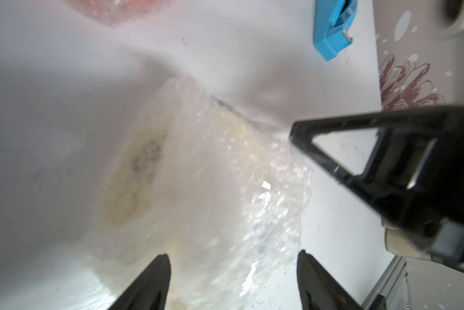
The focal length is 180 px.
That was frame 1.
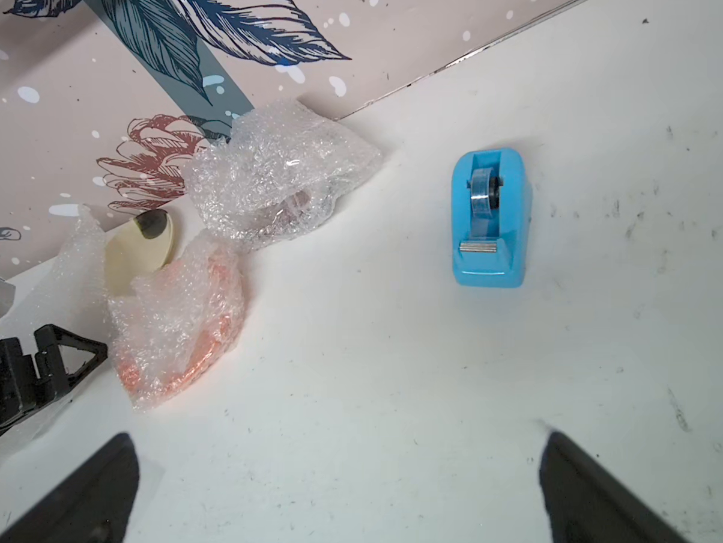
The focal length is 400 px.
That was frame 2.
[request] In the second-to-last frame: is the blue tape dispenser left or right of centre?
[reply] right
